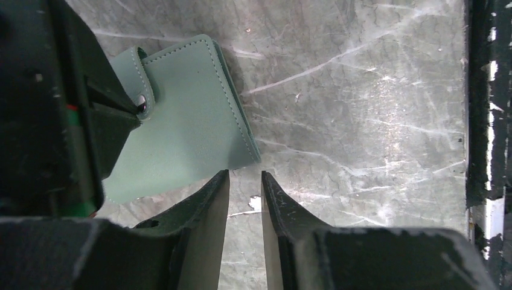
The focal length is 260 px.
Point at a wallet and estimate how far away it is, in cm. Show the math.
Pixel: (191, 141)
Opposite edges: (143, 51), (186, 184)
Apparent size = √((186 - 143)² + (184 - 51)²) = 140 px
Physical size ≈ 8.7 cm
Depth = focal length · physical size / apparent size = 260 · 8.7 / 140 = 16.2 cm
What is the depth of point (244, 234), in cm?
18.8
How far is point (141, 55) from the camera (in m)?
0.15
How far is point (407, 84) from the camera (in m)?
0.14
